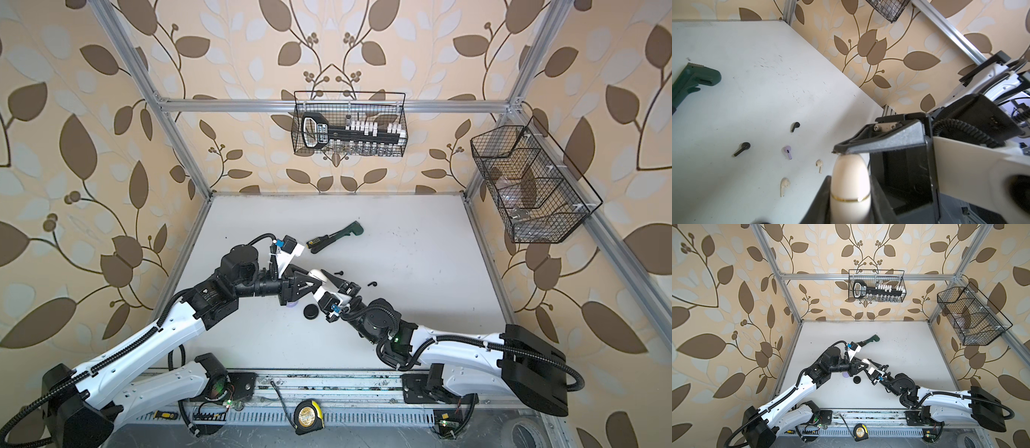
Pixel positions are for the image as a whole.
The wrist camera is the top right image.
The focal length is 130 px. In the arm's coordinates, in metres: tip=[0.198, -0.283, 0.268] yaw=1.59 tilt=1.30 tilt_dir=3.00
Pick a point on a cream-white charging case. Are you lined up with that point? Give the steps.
Cream-white charging case: at (851, 192)
Going straight down, the gripper lands at: (849, 184)
Error right in the image: about -0.014 m
Error up in the image: about -0.014 m
Image right, in the arm's axes = (cos(yaw), sin(yaw)) = (cos(1.59), sin(1.59)) = (-0.019, 1.000)
Image up, in the arm's axes = (-sin(yaw), cos(yaw)) = (-1.000, -0.019)
Move = error right * image right + error up * image up = -0.014 * (-0.019, 1.000) + (-0.014) * (-1.000, -0.019) = (0.014, -0.014) m
Target = tip + move = (0.198, -0.283) + (0.014, -0.014) = (0.212, -0.297) m
Length of the move = sqrt(0.014^2 + (-0.014)^2) = 0.01980 m
Lined up (within 0.02 m)? 0.01980 < 0.02, so yes
